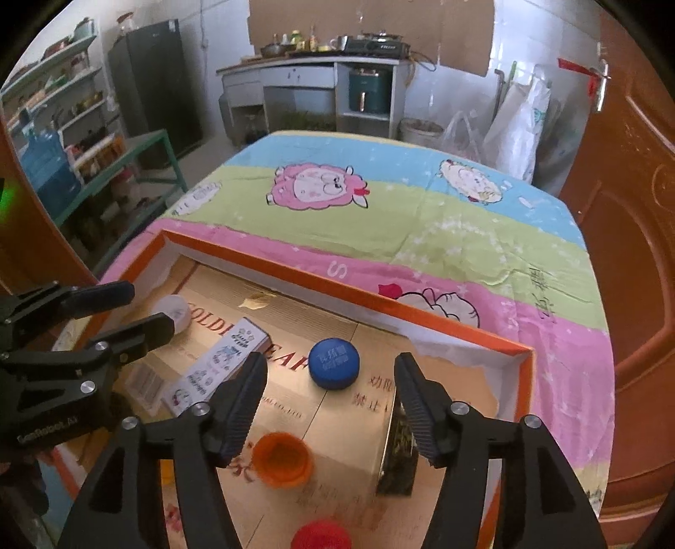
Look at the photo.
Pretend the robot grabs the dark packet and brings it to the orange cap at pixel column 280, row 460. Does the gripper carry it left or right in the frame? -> left
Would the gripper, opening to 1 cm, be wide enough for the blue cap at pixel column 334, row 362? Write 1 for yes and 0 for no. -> 0
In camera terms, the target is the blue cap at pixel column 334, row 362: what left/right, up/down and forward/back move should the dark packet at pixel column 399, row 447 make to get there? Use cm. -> 3.0 cm to the left, 3.3 cm up, 3.6 cm forward
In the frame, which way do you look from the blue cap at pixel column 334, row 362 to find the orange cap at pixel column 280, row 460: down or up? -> down
